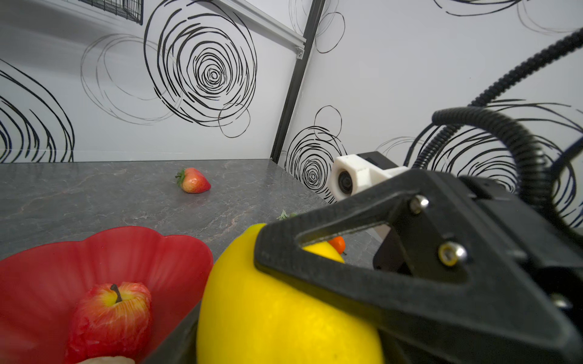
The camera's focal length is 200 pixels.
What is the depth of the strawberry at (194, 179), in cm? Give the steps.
True size ≈ 5.3 cm
Opposite edges: (184, 190), (201, 173)
Apparent size = √((201 − 184)² + (190 − 173)²) = 24 px
Depth = focal length × true size / apparent size = 200 × 5.3 / 24 = 44.2 cm
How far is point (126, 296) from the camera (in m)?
0.20
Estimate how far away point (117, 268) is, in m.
0.27
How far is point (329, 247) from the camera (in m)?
0.08
